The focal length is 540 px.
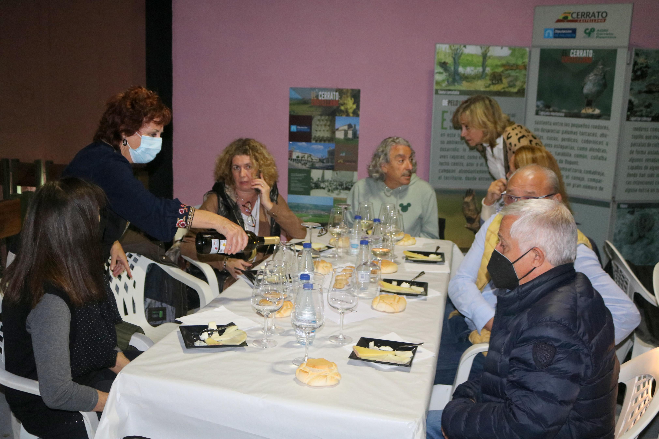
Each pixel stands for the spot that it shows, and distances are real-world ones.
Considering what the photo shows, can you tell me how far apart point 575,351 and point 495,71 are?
3.87 m

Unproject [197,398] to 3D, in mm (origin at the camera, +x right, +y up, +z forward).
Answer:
(-387, -526, 1590)

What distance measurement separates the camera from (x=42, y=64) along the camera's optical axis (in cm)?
457

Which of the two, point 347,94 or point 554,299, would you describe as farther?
point 347,94

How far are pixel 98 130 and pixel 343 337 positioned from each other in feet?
5.44

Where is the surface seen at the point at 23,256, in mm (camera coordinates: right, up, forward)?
(-1002, -121, 1771)

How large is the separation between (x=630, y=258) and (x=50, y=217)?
484 centimetres

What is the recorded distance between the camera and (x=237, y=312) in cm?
223

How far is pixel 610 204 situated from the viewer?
4734mm

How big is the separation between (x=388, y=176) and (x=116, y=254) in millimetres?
2135

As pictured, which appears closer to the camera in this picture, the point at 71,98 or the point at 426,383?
the point at 426,383

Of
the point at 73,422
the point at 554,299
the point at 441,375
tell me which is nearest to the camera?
the point at 554,299

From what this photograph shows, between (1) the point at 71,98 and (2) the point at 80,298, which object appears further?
(1) the point at 71,98

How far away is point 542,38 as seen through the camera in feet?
15.5

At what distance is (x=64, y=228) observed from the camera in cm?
177

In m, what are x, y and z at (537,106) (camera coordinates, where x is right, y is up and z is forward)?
(1.85, 1.01, 4.82)

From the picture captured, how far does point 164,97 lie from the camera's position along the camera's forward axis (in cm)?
534

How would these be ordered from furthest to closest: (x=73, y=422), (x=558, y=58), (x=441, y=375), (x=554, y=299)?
(x=558, y=58)
(x=441, y=375)
(x=73, y=422)
(x=554, y=299)

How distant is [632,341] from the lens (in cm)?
313

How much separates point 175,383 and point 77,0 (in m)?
4.47

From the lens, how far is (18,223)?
12.9 ft

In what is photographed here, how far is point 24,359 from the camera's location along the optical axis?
1.83 metres

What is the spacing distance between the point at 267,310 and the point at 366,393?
474mm
